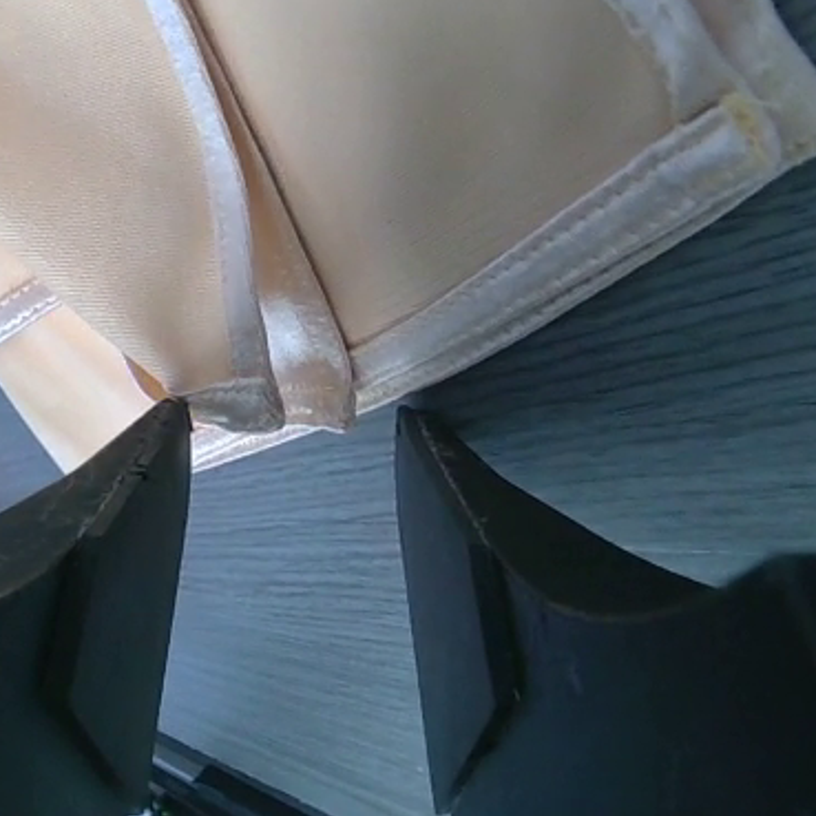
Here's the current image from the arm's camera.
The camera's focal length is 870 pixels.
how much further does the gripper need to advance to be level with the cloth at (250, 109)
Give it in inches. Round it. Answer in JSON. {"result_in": 1}
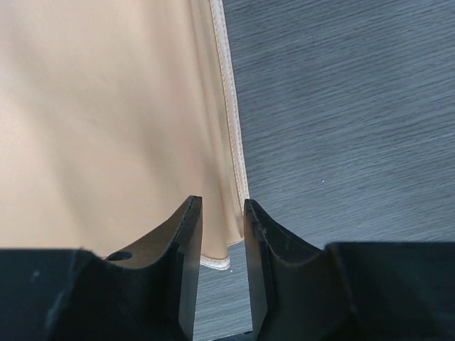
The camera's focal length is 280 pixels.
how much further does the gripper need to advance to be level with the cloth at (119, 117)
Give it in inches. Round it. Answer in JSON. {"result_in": 2}
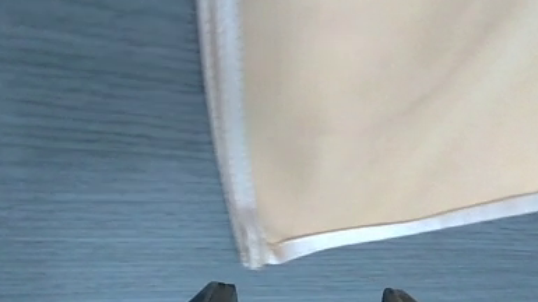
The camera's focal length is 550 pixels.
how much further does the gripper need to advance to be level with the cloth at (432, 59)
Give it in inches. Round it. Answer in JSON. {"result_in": 3}
